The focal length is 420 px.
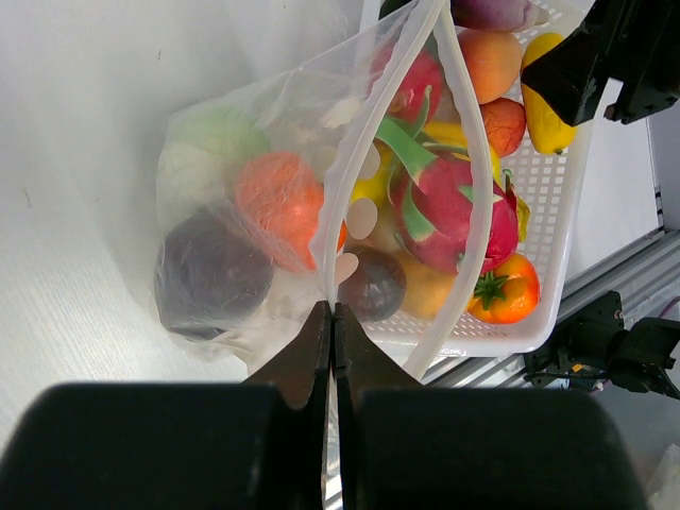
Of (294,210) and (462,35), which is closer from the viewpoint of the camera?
(294,210)

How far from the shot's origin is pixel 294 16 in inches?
14.97

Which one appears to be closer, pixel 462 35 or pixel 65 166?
pixel 65 166

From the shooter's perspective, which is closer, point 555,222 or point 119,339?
point 119,339

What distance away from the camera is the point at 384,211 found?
1.065ft

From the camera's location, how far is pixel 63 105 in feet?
1.034

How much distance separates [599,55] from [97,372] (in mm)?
444

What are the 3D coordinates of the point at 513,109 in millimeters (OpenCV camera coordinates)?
(173, -149, 413)

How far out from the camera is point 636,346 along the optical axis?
48.8cm

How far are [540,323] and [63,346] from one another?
17.23 inches

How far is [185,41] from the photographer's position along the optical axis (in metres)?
0.345

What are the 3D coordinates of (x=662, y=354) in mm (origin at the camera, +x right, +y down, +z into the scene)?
(362, 108, 462)

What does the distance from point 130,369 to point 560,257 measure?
16.65 inches

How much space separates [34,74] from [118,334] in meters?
0.210

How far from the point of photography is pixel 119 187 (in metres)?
0.338

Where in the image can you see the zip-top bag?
(255, 181)

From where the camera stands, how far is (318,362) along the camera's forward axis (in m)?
0.089

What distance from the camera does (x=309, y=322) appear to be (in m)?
0.119
